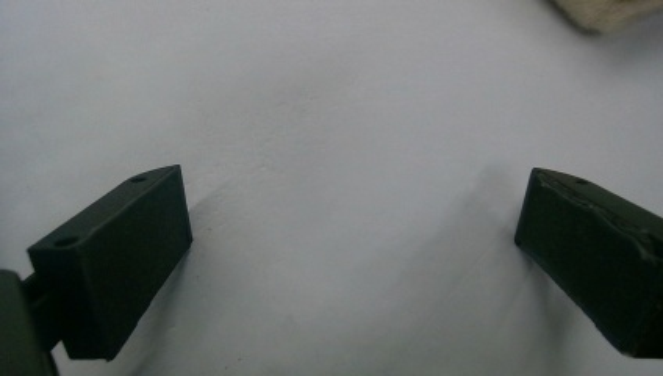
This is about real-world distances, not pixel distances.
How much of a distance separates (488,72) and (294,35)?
74 mm

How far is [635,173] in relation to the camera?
10.9 centimetres

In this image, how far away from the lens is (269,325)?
0.088m

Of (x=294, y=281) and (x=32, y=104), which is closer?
(x=294, y=281)

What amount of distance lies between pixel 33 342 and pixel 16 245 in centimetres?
7.0

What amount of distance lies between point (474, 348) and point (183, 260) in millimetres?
81

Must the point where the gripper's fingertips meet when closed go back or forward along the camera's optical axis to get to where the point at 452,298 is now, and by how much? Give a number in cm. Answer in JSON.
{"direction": "back", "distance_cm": 2.0}

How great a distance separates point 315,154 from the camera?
4.29 inches

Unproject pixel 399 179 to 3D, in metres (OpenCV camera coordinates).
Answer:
(0.021, -0.003, 0.106)

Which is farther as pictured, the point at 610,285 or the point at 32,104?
the point at 32,104

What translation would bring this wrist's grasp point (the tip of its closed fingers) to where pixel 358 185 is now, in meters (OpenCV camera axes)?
(-0.001, -0.003, -0.007)

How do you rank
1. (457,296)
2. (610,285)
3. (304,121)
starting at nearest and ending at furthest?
1. (610,285)
2. (457,296)
3. (304,121)

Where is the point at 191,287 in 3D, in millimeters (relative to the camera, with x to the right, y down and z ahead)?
(-38, 27, 91)

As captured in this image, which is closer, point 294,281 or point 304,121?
point 294,281

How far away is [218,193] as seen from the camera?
0.337 feet

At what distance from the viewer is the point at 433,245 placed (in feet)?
0.321

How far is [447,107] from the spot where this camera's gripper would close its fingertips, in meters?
0.044

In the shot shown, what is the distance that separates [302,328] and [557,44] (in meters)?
0.140

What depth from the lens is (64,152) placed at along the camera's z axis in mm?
107

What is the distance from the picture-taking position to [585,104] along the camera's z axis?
0.121m

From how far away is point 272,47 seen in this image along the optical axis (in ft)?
0.417

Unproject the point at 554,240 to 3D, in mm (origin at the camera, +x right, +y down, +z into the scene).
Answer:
(49, 12, 75)

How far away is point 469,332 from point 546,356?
0.065ft

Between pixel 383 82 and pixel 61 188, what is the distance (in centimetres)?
11.0

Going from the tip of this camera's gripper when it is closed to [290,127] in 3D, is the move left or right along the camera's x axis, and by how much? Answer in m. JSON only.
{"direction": "left", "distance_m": 0.024}

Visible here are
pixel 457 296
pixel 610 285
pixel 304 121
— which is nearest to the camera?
pixel 610 285

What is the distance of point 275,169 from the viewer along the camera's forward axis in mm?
106
